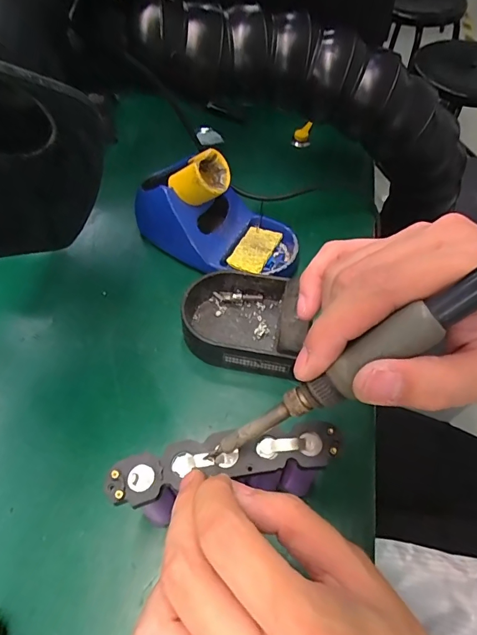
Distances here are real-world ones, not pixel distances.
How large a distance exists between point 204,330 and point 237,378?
0.050m

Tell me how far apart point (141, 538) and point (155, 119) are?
41.9 centimetres

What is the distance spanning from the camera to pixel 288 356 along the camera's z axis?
0.981ft

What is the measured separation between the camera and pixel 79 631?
23.4 cm

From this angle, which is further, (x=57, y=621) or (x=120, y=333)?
(x=120, y=333)

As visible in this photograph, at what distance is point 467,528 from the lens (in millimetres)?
359

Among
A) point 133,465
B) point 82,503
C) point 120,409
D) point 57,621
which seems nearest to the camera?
point 133,465

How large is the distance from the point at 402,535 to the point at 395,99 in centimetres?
39.0

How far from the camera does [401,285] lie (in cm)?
15.5

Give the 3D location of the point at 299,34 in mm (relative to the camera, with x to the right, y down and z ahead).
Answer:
(50, -235, 347)

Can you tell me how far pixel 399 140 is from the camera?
1.278 ft

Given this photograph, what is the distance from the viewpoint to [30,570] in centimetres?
25.1

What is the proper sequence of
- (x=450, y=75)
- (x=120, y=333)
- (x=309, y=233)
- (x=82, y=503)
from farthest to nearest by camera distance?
(x=450, y=75)
(x=309, y=233)
(x=120, y=333)
(x=82, y=503)

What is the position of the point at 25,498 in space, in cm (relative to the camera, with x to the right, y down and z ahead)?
(-13.8, 11.8, 27.1)

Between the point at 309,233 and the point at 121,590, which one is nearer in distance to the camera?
the point at 121,590

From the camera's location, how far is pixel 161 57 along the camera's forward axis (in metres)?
0.328

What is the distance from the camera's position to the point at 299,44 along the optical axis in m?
0.349

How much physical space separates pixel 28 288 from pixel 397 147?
0.359 metres

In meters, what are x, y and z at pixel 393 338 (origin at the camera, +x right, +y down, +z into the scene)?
(0.059, 0.008, 0.159)

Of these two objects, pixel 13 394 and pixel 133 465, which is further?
pixel 13 394

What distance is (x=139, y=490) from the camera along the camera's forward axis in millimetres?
205

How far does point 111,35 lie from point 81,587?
0.370m

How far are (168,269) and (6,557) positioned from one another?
0.245m
